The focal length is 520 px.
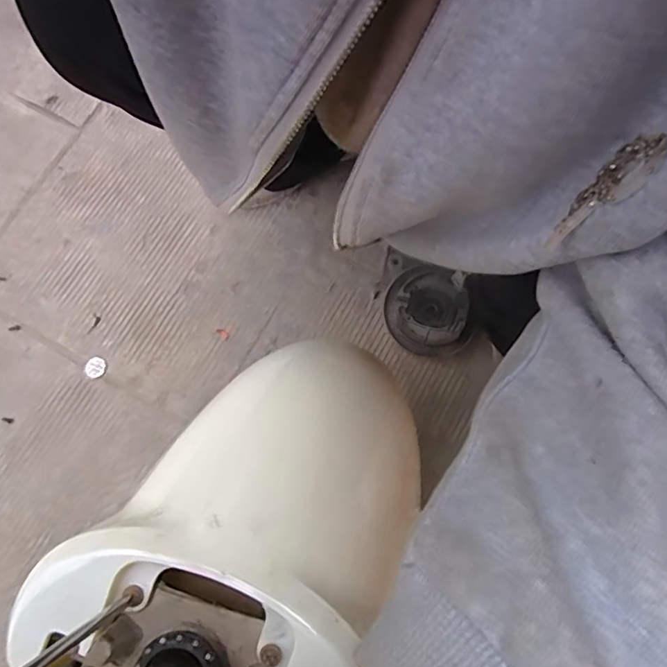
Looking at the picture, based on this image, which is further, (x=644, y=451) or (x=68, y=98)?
(x=68, y=98)

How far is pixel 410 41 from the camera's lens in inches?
8.25

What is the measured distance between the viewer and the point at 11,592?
0.61 meters

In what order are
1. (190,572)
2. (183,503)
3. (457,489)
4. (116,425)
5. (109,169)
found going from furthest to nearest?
(109,169) > (116,425) > (183,503) > (190,572) > (457,489)

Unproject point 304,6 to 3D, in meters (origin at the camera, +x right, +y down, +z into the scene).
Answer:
(-0.009, -0.114, 0.185)

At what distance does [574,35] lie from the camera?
5.90 inches

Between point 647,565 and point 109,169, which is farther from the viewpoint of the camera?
point 109,169

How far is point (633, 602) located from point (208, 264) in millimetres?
648

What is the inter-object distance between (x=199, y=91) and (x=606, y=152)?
0.578 feet

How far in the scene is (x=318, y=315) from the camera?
2.213 feet

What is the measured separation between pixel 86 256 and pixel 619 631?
754mm

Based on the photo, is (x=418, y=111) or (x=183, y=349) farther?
(x=183, y=349)

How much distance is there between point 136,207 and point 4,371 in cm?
27.8

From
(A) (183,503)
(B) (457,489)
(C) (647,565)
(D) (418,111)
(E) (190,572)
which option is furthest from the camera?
(A) (183,503)

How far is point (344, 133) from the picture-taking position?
26.9cm

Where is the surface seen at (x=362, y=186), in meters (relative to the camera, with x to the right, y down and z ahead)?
(0.015, -0.071, 0.253)

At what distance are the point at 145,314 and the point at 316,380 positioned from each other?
1.195 feet

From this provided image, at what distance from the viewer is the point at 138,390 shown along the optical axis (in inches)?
26.53

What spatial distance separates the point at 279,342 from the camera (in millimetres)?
672

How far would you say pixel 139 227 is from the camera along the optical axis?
0.75m

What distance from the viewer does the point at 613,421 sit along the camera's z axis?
0.17m

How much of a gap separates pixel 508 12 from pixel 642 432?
0.476 feet

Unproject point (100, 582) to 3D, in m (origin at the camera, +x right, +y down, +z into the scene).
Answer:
(-0.119, 0.129, 0.272)
